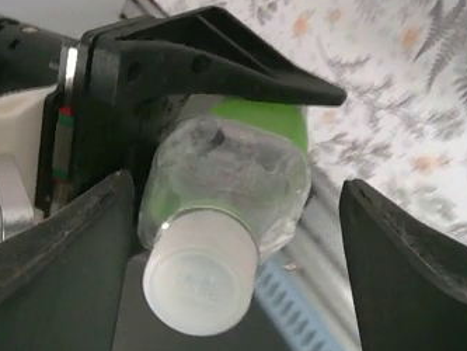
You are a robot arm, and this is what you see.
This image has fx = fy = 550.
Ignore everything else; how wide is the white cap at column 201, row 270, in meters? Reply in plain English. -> To grasp the white cap at column 201, row 270, the gripper must open about 0.027 m.
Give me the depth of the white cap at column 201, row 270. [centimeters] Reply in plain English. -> From where the picture was taken, the white cap at column 201, row 270 is about 13.6 cm away.
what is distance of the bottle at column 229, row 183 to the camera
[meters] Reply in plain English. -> The range from the camera to the bottle at column 229, row 183 is 0.150 m.
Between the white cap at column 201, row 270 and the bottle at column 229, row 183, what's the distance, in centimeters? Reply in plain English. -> Going straight from the white cap at column 201, row 270 to the bottle at column 229, row 183 covers 2.5 cm.
